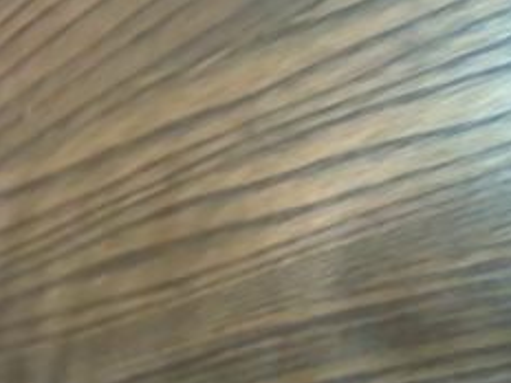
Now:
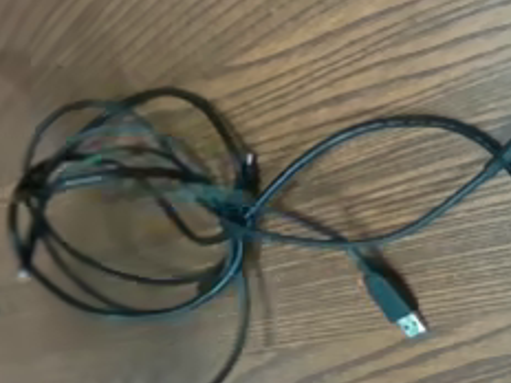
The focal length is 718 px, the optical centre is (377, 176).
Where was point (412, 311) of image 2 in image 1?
out of view
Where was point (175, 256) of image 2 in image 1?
out of view
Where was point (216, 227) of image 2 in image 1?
out of view
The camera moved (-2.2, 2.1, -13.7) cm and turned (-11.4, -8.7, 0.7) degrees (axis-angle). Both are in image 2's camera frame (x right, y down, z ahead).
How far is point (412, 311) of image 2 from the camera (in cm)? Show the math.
In image 1: out of view, so can't triangulate
Depth ≈ 36.5 cm
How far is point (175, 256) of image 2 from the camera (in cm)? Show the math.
In image 1: out of view, so can't triangulate
Depth ≈ 44.9 cm
